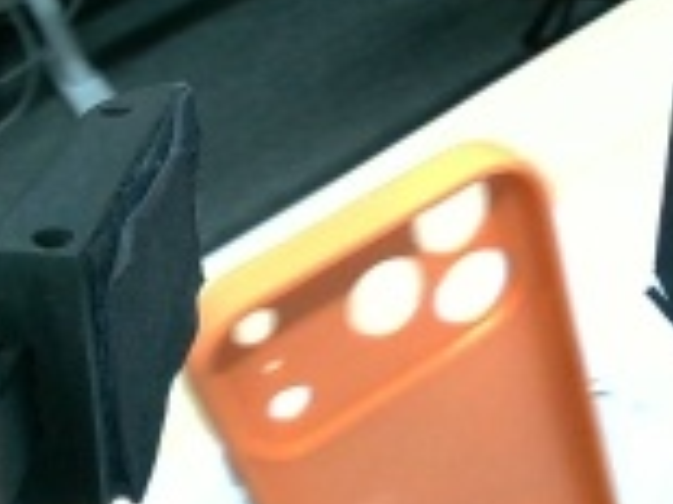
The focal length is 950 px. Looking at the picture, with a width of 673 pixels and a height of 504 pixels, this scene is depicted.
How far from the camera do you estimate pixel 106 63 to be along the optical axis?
1.692 metres

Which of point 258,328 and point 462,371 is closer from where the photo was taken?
point 258,328

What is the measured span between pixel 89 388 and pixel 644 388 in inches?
10.06

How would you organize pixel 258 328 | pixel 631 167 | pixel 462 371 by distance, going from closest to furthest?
pixel 258 328 < pixel 462 371 < pixel 631 167

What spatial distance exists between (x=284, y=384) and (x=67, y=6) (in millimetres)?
1710

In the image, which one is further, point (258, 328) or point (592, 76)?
point (592, 76)

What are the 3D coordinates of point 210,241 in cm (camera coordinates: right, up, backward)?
(-17.3, 1.8, -132.2)

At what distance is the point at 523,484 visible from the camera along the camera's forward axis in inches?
8.77

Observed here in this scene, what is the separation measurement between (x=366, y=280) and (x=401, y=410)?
0.107ft

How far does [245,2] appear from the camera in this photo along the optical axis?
5.687 ft

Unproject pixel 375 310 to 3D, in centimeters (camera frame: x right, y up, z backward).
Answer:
(0.8, -1.1, -18.5)

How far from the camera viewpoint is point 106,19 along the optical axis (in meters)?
1.797

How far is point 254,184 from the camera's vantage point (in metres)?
1.381

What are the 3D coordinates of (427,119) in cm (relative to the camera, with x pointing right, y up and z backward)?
(13.8, 20.0, -139.9)

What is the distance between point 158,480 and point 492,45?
1.269 metres

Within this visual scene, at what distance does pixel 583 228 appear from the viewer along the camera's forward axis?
14.02 inches

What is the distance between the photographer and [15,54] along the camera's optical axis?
1779mm

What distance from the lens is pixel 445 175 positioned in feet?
0.549

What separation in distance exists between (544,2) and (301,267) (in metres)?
1.344

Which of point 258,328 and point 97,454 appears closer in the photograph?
point 97,454

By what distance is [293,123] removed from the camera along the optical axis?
146.0 cm

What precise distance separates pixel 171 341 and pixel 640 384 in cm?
24.0

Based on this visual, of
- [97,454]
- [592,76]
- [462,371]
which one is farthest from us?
[592,76]
